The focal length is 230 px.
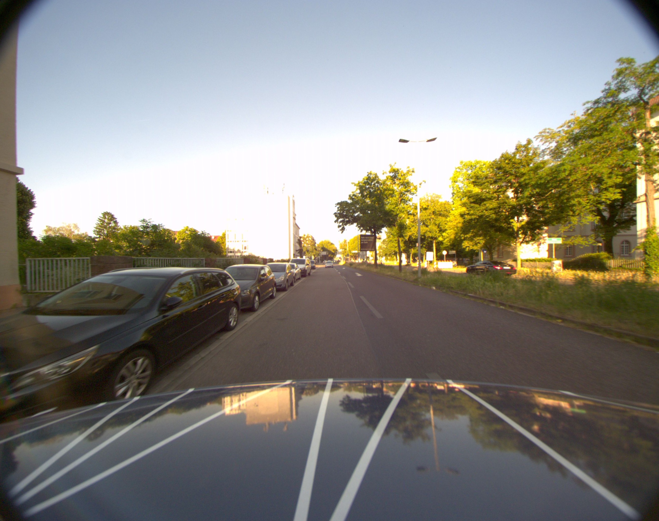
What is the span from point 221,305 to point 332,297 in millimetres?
6017

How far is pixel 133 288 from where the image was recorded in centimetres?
343

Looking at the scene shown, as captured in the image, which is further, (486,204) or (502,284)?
(486,204)

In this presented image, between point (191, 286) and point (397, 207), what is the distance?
17.6 metres

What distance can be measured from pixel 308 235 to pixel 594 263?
67.8 meters

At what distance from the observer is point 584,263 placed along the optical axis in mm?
20955

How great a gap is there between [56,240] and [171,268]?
101 feet

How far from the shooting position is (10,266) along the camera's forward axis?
23.2ft

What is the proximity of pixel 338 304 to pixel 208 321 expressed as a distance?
5071 mm

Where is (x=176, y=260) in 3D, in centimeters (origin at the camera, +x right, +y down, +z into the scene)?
(-742, -14, 1111)

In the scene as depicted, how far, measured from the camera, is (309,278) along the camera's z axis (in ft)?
70.8

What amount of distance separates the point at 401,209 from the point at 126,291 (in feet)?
62.9

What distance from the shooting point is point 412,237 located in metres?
54.6

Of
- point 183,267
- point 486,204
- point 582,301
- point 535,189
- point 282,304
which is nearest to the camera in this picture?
point 582,301

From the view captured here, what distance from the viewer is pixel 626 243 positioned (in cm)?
3335

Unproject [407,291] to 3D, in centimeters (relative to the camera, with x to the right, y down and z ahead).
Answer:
(372, 137, 1113)

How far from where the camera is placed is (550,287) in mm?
6882

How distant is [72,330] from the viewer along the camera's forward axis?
8.65ft

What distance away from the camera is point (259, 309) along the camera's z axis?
8.18m

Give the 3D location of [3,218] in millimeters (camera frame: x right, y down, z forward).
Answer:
(-9823, -1343, 6954)

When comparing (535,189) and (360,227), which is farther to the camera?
(360,227)

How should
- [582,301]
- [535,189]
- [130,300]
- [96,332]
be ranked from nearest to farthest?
[96,332], [130,300], [582,301], [535,189]
